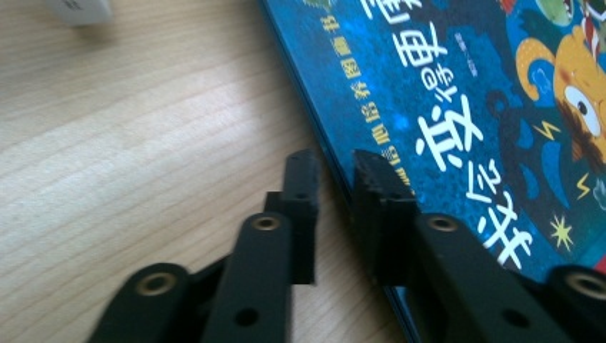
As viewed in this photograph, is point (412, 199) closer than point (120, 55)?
Yes

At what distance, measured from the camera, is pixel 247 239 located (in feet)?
0.22

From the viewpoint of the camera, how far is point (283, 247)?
2.55 inches

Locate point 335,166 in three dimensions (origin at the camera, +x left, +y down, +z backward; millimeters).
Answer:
(-12, -2, -115)

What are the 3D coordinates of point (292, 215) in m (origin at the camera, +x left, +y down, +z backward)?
(0.003, 0.011, -0.076)

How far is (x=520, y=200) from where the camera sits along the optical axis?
145 millimetres

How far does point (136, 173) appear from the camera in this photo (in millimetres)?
109

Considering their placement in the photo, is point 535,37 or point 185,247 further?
point 535,37

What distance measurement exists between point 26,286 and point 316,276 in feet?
0.31

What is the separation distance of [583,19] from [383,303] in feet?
0.74

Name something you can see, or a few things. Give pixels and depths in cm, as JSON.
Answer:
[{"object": "blue book", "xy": [465, 107], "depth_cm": 14.7}]

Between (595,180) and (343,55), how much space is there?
0.521 ft

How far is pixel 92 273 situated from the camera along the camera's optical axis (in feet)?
0.32

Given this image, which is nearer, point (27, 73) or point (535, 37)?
point (27, 73)

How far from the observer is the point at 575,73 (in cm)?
18.5

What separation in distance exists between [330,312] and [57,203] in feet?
0.35

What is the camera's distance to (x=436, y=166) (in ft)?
0.43

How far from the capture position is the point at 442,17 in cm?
15.6
